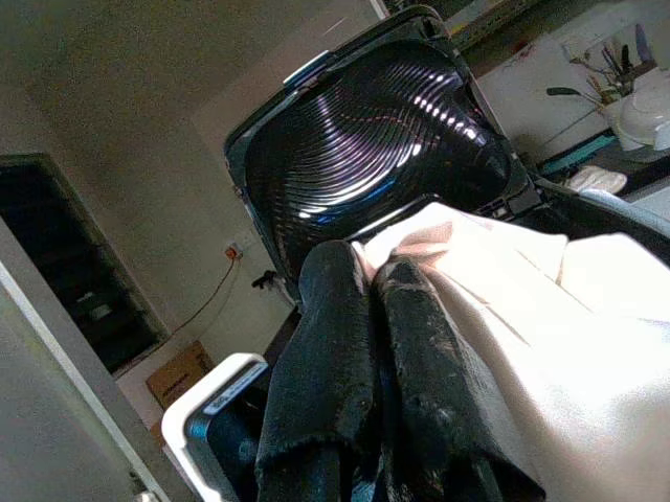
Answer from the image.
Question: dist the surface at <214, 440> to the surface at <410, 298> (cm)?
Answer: ~10.1 centimetres

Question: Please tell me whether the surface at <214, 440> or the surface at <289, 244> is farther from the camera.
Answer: The surface at <289, 244>

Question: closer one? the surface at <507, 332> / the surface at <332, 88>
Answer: The surface at <507, 332>

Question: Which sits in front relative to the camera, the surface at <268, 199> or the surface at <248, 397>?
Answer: The surface at <248, 397>

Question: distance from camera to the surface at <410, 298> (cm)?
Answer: ~7.2 centimetres

